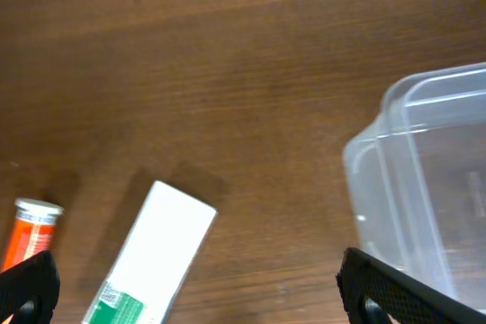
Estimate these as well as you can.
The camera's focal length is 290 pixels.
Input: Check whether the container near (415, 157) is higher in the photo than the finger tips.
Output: yes
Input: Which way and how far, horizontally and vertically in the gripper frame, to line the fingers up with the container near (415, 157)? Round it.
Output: right 17 cm and down 3 cm
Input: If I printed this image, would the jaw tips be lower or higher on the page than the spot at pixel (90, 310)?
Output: higher
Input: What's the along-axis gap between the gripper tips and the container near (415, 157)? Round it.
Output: roughly 14 cm
